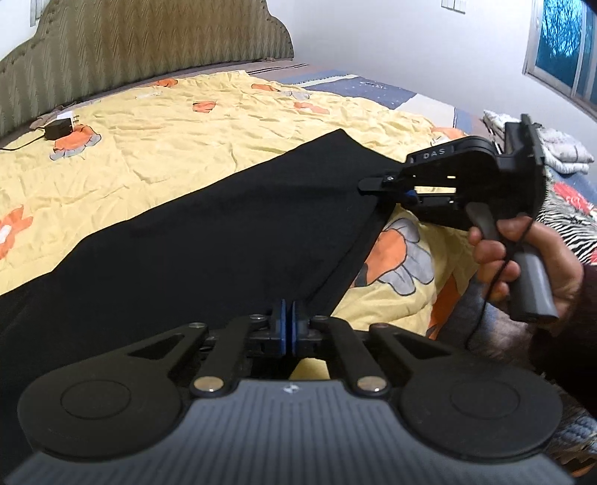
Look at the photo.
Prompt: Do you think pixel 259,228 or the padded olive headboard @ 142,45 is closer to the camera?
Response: pixel 259,228

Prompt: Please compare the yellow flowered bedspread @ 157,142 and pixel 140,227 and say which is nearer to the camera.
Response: pixel 140,227

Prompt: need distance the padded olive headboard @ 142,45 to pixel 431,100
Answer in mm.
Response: 1437

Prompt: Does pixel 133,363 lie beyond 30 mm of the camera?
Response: Yes.

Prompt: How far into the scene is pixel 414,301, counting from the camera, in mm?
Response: 187

